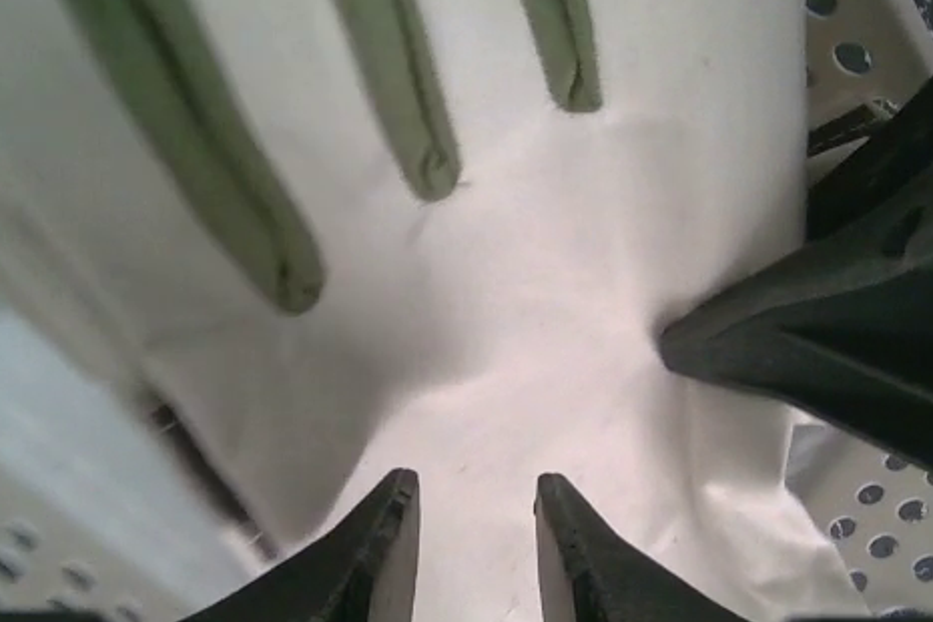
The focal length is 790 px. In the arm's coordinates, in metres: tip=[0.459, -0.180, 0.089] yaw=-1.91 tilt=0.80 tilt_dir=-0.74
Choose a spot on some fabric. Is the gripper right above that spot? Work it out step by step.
Fabric: pixel (476, 344)
Where the gripper would land: (433, 458)
Offset right in the image ≈ 0.008 m
Offset up in the image ≈ 0.025 m
Image right, in the arm's axes = (cos(yaw), sin(yaw)) = (cos(-1.91), sin(-1.91)) = (-0.333, -0.943)
Image up, in the arm's axes = (-sin(yaw), cos(yaw)) = (0.943, -0.333)
Move = offset right × image right + offset up × image up = 0.008 × (-0.333, -0.943) + 0.025 × (0.943, -0.333) = (0.021, -0.016) m
New position = tip + move = (0.459, -0.180) + (0.021, -0.016) = (0.480, -0.196) m
Length of the move = √(0.021² + (-0.016)²) = 0.026 m
Lined up (within 0.02 m)? 0.026 ≥ 0.02, so no
